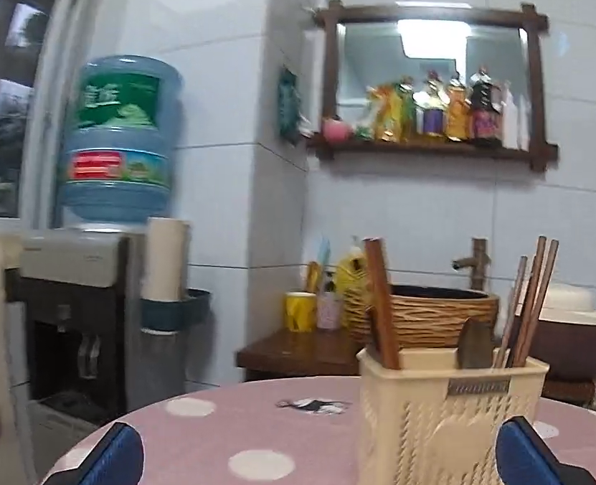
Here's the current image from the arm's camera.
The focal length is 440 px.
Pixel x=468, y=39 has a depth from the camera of 1268 millimetres.
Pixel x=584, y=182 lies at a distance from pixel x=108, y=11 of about 1537 millimetres.
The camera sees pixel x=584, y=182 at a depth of 1143 millimetres.
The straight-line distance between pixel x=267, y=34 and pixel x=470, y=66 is 659 millimetres.
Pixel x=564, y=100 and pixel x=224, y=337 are 1240 millimetres apart.
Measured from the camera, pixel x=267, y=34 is 1057 millimetres away.
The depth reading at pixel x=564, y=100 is 1163 millimetres.
